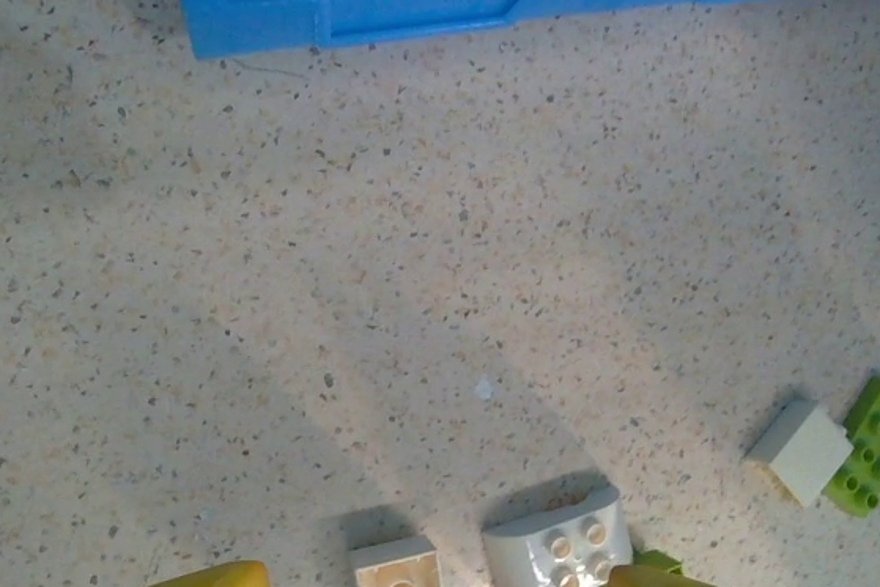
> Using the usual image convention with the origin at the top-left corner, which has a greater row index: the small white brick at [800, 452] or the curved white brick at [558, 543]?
The curved white brick
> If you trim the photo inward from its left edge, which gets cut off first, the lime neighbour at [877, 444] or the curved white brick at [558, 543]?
The curved white brick
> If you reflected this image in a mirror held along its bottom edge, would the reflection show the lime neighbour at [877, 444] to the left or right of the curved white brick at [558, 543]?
Right
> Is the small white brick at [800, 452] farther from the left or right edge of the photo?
Left
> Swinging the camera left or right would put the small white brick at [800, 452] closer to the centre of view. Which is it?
Right
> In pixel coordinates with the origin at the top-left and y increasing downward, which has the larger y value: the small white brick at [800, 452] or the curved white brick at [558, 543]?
The curved white brick
